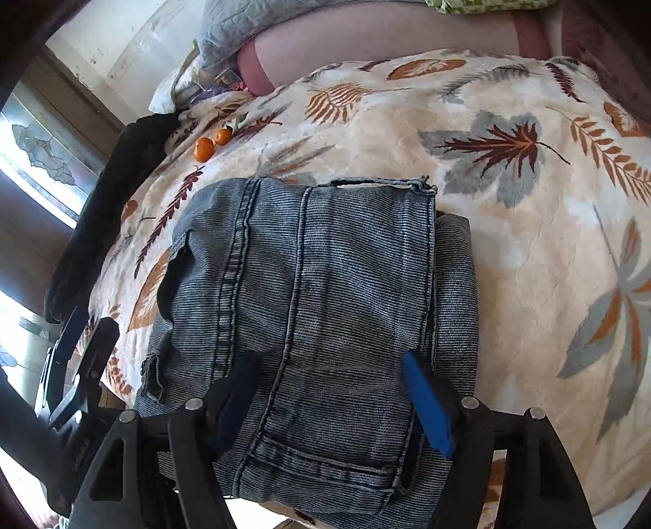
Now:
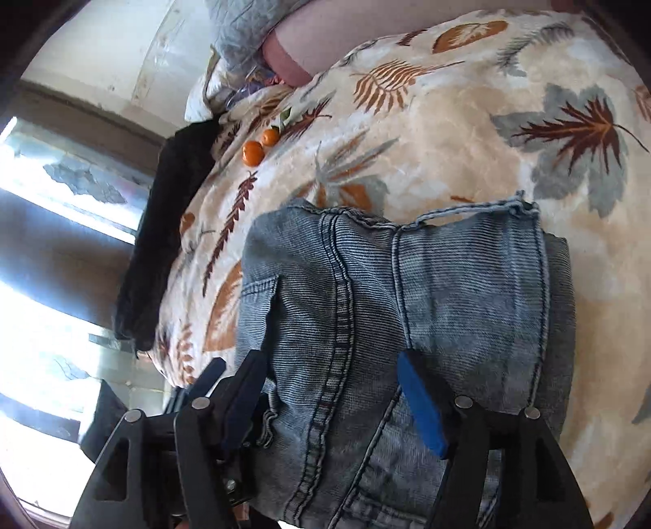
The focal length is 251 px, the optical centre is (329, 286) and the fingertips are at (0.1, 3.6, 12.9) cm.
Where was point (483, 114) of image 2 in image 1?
[413, 129]
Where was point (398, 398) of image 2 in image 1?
[292, 341]
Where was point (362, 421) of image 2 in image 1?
[261, 362]
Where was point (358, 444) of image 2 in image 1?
[260, 388]
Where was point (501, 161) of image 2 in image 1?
[420, 165]
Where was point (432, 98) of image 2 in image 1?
[370, 113]
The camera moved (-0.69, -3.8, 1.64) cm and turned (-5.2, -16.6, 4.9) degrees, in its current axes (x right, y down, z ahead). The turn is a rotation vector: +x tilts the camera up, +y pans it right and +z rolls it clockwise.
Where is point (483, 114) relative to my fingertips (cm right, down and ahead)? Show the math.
Same point in image 1: (413, 129)
Lens distortion: too large to triangulate
Estimated depth ≈ 13.7 cm
Right of the camera ≈ 12.4 cm
Down from the camera ≈ -14.0 cm
From the fingertips = (right, down, depth) − fingertips = (12.4, -14.0, 13.7) − (0.1, 3.6, 12.9) = (12.3, -17.6, 0.8) cm
Between the fingers? no
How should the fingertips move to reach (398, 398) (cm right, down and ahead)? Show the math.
Same point in image 1: (292, 341)
Lens distortion: too large to triangulate
Estimated depth ≈ 11.1 cm
Right of the camera ≈ 3.4 cm
Down from the camera ≈ 5.5 cm
From the fingertips = (right, down, depth) − fingertips = (3.4, 5.5, 11.1) − (0.1, 3.6, 12.9) = (3.3, 1.9, -1.8) cm
Between the fingers? maybe
